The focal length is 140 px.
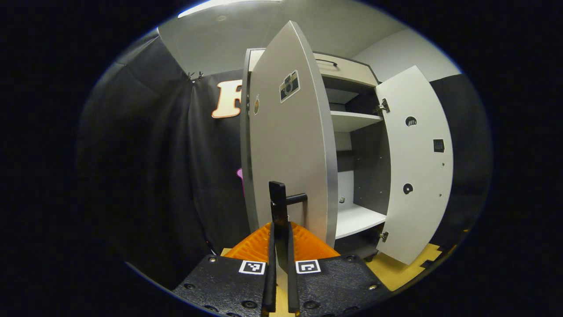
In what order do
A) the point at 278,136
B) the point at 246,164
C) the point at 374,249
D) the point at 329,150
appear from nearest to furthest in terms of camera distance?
the point at 329,150
the point at 278,136
the point at 246,164
the point at 374,249

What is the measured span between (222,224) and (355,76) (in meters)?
1.063

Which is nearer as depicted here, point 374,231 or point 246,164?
point 246,164

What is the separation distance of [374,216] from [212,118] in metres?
0.979

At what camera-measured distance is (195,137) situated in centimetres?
69.1

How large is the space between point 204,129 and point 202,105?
0.188 meters

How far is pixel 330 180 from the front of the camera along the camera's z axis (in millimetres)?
115

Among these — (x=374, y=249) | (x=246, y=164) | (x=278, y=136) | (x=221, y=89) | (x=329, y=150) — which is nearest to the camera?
(x=329, y=150)

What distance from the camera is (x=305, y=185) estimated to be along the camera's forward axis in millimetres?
142

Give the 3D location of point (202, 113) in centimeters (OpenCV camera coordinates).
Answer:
(-47.0, -32.0, 70.0)

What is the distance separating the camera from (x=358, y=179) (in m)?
0.630

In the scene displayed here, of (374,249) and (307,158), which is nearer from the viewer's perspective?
(307,158)

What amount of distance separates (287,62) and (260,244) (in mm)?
249

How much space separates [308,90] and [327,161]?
3.44 inches

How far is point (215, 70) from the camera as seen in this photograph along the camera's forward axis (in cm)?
72.2

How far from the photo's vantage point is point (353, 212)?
0.538 m

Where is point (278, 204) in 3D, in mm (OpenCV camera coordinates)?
(-2, 43, 115)

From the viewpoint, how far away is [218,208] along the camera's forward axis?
0.713 meters

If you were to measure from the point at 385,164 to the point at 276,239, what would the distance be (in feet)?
1.690

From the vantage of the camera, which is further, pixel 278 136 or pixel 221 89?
pixel 221 89

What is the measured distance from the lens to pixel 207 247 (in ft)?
2.191

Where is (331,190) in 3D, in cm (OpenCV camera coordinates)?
(4.4, 3.0, 11.4)

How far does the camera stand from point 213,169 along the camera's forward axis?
70.8 cm
